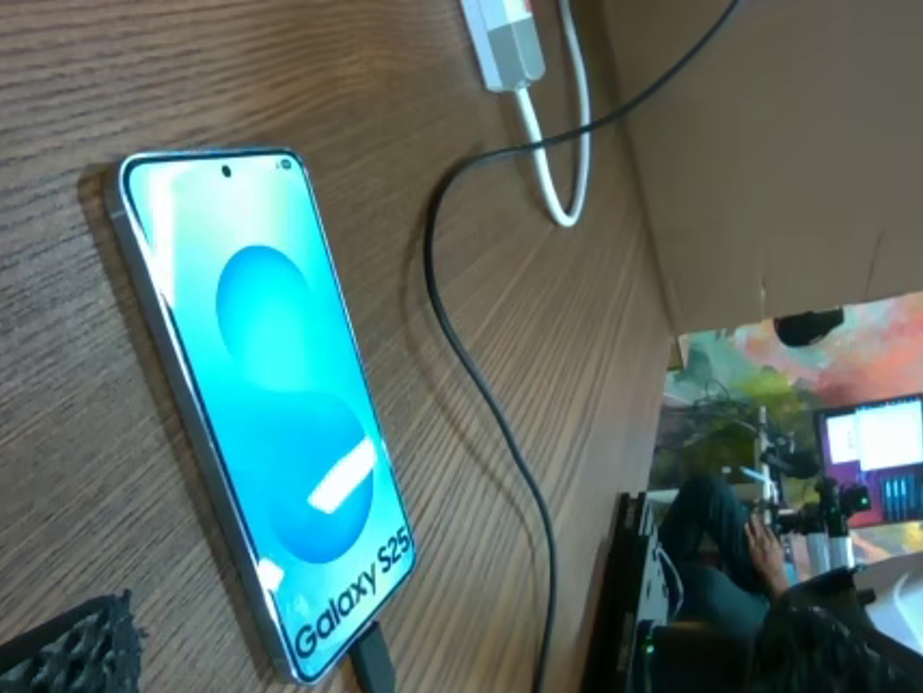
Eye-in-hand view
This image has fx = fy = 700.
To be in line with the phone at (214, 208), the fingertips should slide 6.8 cm left.
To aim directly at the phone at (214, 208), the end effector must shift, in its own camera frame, up.
